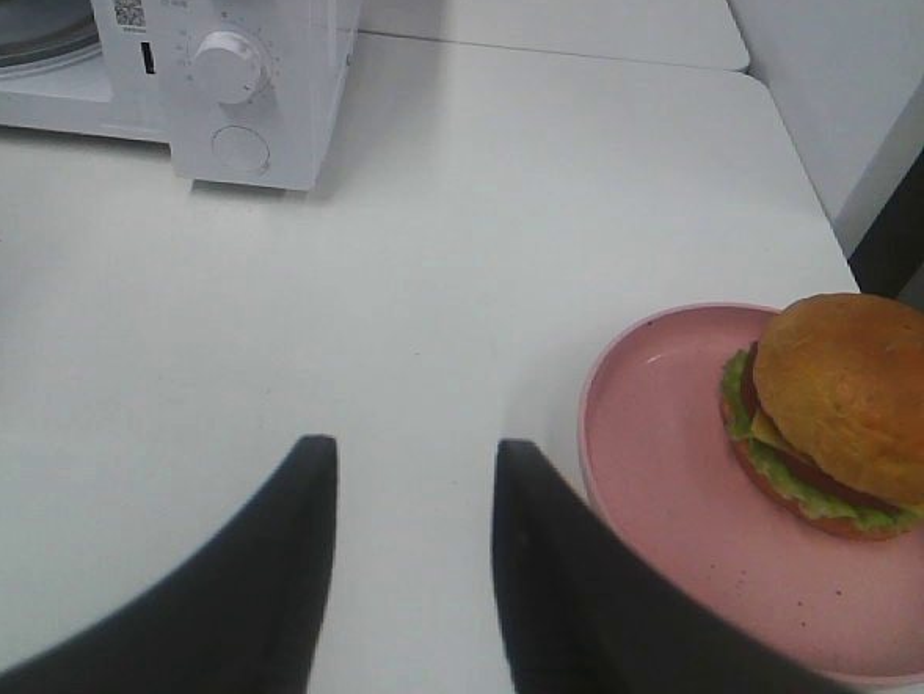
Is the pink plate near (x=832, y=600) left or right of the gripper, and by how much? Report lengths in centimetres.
Probably 17.3 centimetres right.
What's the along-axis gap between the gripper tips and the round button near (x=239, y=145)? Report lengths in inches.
Approximately 13.5 inches.
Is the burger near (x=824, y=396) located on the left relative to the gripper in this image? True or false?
False.
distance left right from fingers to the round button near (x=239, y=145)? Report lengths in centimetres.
From here, 9.6 centimetres left.
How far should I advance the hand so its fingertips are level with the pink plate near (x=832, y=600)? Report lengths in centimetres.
15.7 centimetres along the approach axis.
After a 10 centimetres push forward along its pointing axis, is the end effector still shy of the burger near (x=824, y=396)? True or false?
True.
